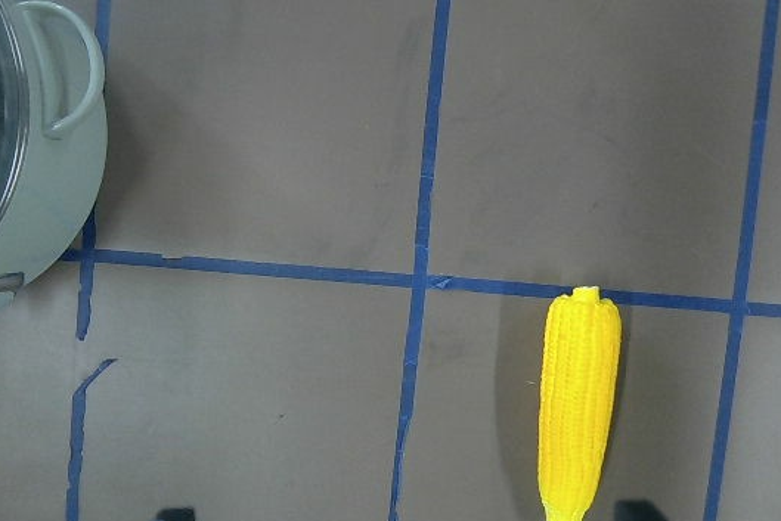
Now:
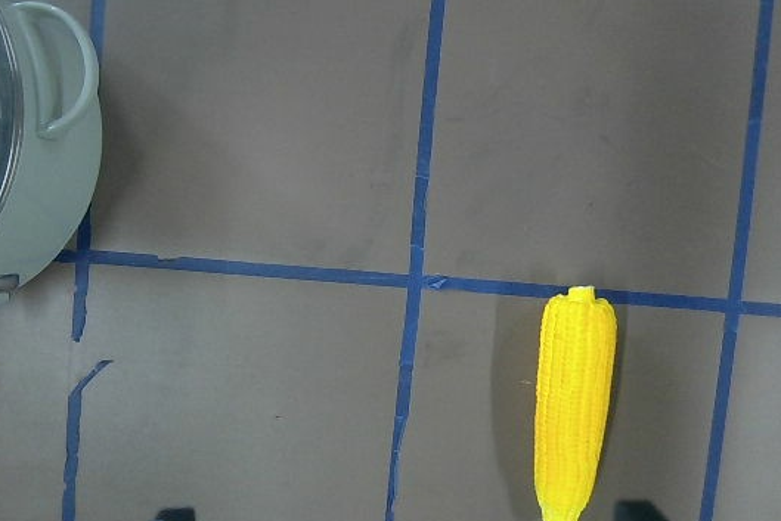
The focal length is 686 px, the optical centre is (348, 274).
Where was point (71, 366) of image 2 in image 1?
[76, 365]
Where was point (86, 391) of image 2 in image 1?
[90, 390]
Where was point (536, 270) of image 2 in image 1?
[540, 271]
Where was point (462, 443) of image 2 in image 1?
[466, 443]
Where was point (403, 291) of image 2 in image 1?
[408, 291]
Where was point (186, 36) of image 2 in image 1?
[191, 35]
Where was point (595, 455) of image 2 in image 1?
[599, 456]
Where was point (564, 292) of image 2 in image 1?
[569, 293]
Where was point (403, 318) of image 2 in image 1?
[407, 318]
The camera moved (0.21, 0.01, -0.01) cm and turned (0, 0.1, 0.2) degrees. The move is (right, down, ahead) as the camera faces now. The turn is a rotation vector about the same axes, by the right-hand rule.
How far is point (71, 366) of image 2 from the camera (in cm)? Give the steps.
Same point in image 1: (76, 365)
Lens distortion: small
Corrected for the turn = (76, 365) rotated by (0, -0.1, -0.2) degrees = (75, 366)
Disparity in x = 75 - 71 = 4 px, too small to triangulate
Depth by eye ≈ 50.4 cm
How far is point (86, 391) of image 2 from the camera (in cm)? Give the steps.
Same point in image 1: (90, 390)
Lens distortion: small
Corrected for the turn = (90, 390) rotated by (0, -0.1, -0.2) degrees = (89, 391)
Disparity in x = 89 - 86 = 3 px, too small to triangulate
Depth by eye ≈ 50.5 cm
